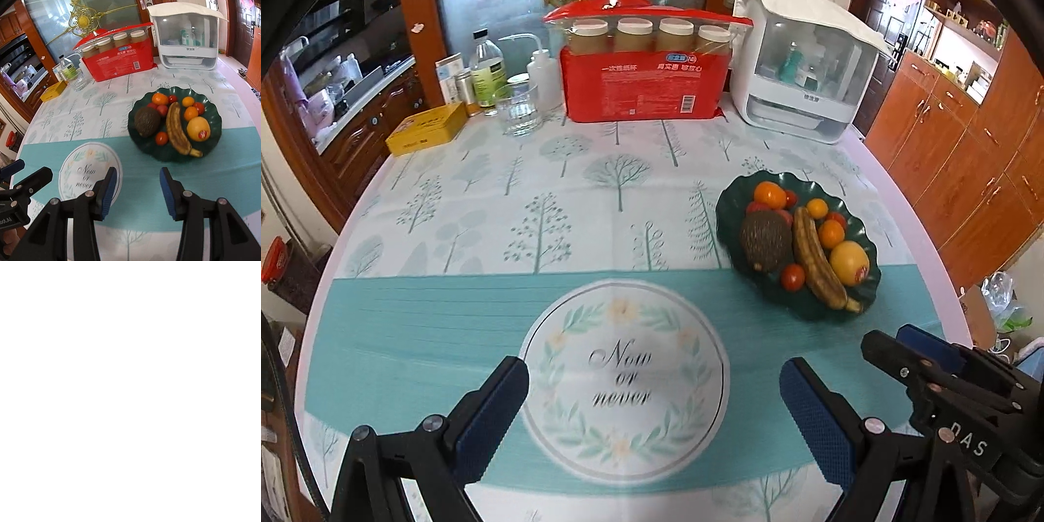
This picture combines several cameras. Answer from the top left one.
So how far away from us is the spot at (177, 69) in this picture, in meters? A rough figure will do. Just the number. 0.46
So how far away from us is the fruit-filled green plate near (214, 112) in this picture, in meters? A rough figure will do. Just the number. 0.26
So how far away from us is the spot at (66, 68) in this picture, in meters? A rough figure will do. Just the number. 0.57
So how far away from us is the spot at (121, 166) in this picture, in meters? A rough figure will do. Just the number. 0.28
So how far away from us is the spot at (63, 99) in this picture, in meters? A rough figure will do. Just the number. 0.57
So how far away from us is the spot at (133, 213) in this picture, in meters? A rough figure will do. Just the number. 0.21
